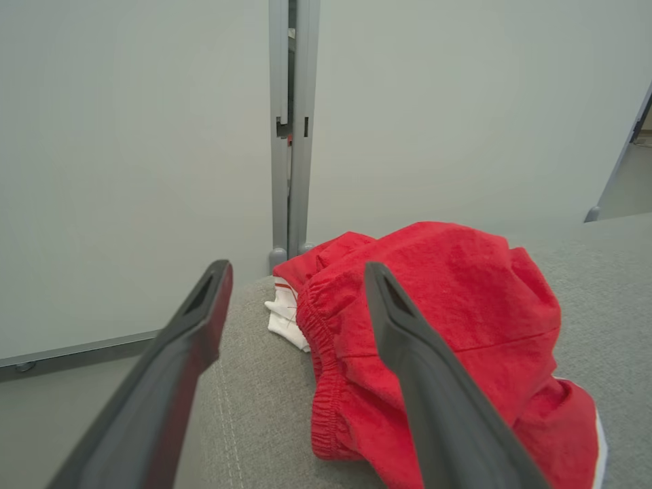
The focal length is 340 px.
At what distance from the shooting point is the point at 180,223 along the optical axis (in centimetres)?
59.2

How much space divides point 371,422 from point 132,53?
552mm

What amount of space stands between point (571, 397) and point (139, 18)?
61.2cm

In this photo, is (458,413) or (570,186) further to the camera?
(570,186)

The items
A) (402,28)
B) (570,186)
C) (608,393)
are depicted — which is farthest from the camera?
(570,186)

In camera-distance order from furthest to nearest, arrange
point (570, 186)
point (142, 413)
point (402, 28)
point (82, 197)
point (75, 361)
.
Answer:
point (570, 186)
point (75, 361)
point (402, 28)
point (82, 197)
point (142, 413)

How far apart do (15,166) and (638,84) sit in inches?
54.49

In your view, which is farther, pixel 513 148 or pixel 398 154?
pixel 513 148

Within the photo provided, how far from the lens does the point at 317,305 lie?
22.8 cm

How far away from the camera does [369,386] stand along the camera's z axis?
0.592ft

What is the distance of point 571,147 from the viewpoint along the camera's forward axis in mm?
913

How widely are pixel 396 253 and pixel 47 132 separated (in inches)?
21.15

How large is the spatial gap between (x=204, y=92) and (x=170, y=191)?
17.8 cm

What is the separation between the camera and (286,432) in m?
0.242

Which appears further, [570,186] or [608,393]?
[570,186]

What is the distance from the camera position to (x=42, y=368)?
2.104 feet

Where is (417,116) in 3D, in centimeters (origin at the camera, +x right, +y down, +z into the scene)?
(18.2, -25.6, 68.9)

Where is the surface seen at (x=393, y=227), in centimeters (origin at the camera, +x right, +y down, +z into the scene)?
(15.5, -3.8, 79.6)

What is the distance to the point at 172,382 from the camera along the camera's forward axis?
0.215ft

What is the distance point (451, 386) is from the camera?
68mm

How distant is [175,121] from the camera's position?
51.4 cm

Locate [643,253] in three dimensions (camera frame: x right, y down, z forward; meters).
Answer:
(0.422, 0.012, 0.476)

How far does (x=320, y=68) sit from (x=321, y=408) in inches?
21.68
